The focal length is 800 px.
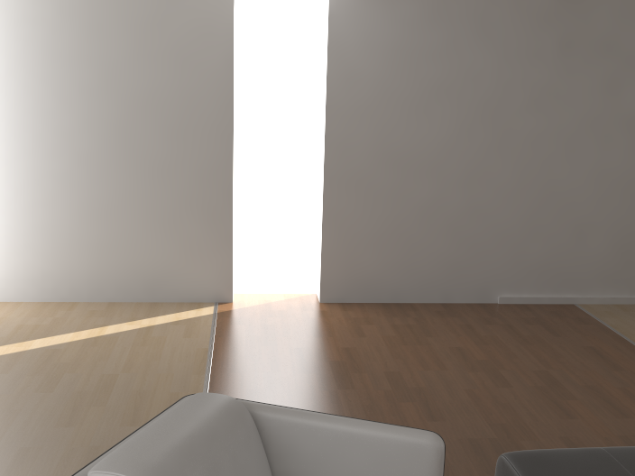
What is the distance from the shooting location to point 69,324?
5.73m

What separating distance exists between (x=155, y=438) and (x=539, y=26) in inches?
197

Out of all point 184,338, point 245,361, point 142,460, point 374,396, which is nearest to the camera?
point 142,460

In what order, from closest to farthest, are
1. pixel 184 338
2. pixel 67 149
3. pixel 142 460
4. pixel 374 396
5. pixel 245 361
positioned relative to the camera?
pixel 142 460 → pixel 374 396 → pixel 245 361 → pixel 184 338 → pixel 67 149

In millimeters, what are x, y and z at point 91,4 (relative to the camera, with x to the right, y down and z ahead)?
(-1629, -1681, 5925)

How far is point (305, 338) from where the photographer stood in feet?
18.3

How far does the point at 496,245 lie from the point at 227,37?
2.69 m

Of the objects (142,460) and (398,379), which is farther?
(398,379)

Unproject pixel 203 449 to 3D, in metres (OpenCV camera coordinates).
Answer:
(-0.34, 0.63, 2.36)

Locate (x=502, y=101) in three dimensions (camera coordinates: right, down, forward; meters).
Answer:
(1.46, -1.08, 6.32)

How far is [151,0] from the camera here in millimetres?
5955

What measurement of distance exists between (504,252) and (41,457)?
4110 mm

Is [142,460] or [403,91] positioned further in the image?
[403,91]

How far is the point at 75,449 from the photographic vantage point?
3799 millimetres

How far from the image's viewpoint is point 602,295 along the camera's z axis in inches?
264

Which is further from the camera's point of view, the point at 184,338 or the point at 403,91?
the point at 403,91

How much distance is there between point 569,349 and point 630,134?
6.72 ft

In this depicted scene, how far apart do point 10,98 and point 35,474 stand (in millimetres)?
3358

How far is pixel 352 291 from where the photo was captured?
6506mm

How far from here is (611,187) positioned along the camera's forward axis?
654 centimetres

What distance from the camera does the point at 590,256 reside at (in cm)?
663

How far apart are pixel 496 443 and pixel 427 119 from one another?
10.00 ft

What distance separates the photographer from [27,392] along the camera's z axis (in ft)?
14.7
